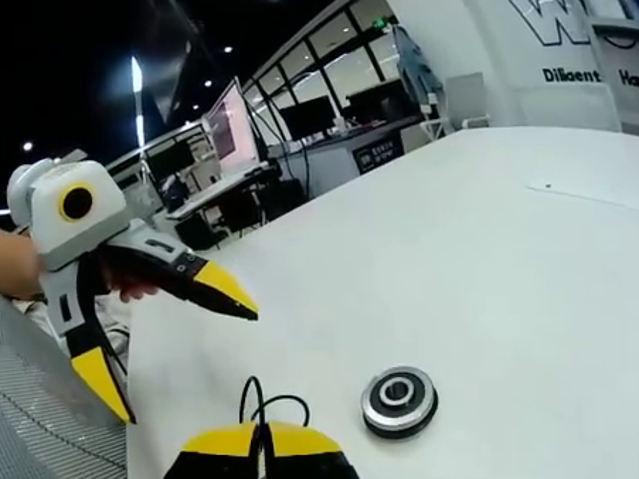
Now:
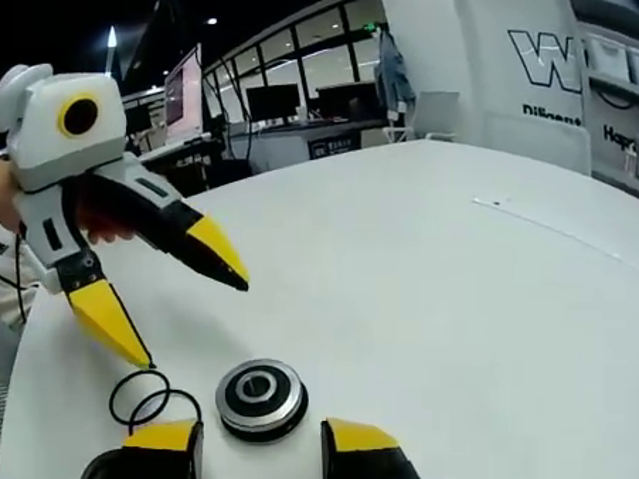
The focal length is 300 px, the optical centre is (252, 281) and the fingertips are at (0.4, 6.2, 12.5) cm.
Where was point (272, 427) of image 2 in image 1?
[409, 426]
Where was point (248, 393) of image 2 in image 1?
[390, 396]
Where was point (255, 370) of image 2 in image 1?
[395, 377]
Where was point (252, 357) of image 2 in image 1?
[379, 368]
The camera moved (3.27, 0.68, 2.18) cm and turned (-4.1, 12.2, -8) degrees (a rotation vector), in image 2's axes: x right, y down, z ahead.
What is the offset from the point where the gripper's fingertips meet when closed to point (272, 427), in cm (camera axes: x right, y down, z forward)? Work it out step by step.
Match in image 1: (409, 426)
Lens distortion: too large to triangulate
Estimated depth ≈ 11.8 cm
Right of the camera ≈ 0.8 cm
Down from the camera ≈ 6.3 cm
Offset = (right, down, depth) - fingertips = (0.8, 6.3, 11.8) - (0.4, 6.2, 12.5) = (0.4, 0.1, -0.7) cm
Between the fingers? yes
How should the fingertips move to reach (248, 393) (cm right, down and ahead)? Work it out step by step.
Match in image 1: (390, 396)
Lens distortion: too large to triangulate
Estimated depth ≈ 13.2 cm
Right of the camera ≈ -0.2 cm
Down from the camera ≈ 5.2 cm
Offset = (right, down, depth) - fingertips = (-0.2, 5.2, 13.2) - (0.4, 6.2, 12.5) = (-0.6, -1.0, 0.7) cm
Between the fingers? maybe
